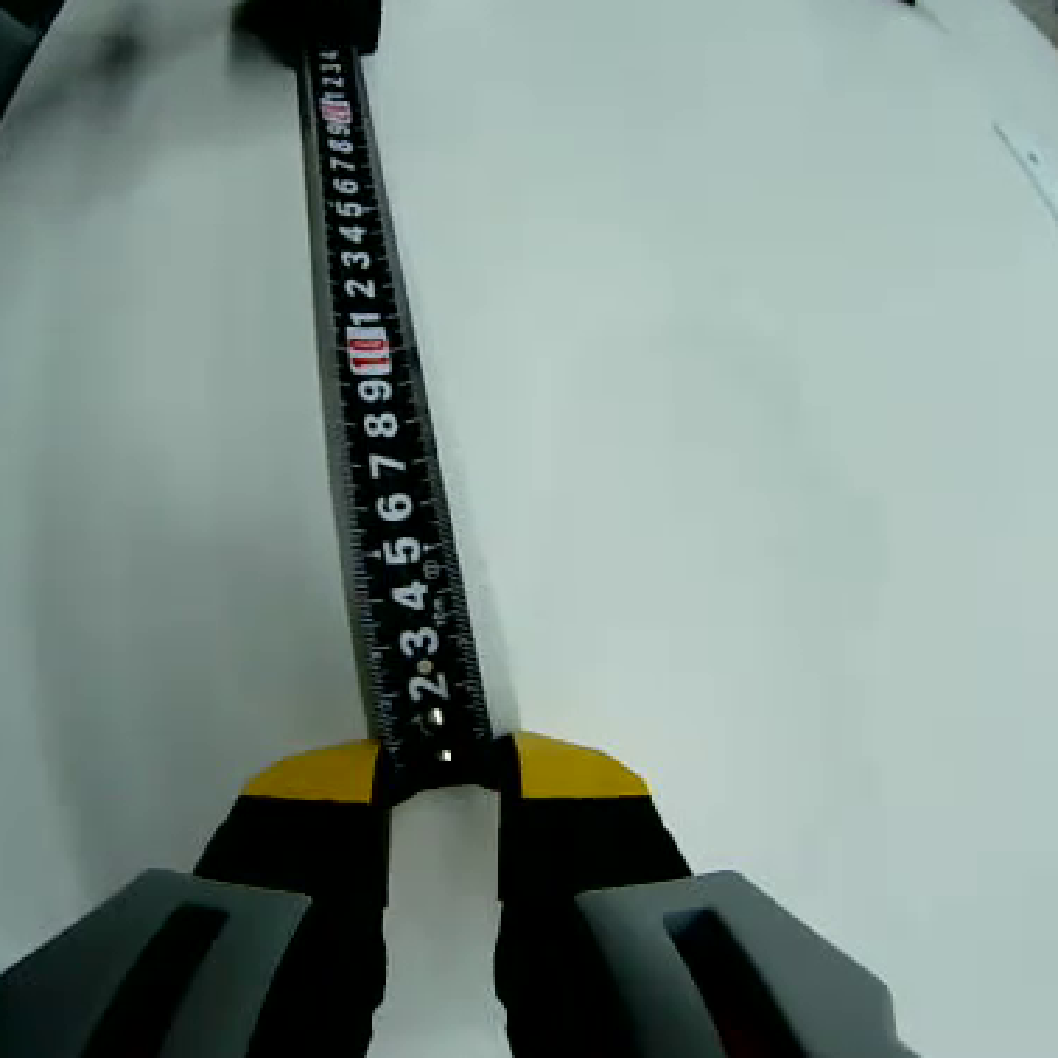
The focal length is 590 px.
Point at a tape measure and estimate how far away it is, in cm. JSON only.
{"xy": [404, 583], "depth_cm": 11.8}
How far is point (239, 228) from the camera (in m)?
0.173
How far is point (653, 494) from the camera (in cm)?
14.2
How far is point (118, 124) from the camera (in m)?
0.199
